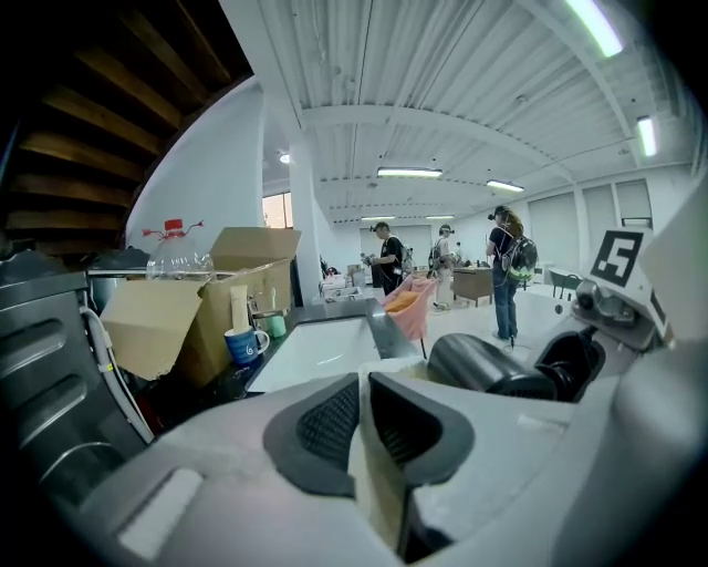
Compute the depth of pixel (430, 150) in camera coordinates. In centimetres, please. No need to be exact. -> Estimated at 209 centimetres.
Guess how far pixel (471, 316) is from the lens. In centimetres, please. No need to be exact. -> The camera is 247 centimetres from pixel (471, 316).
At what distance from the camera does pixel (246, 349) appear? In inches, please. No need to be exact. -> It's about 14 inches away.
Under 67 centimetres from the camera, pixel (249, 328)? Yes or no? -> yes
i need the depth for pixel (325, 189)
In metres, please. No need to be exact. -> 3.28 metres.
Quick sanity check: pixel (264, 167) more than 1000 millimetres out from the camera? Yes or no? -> yes
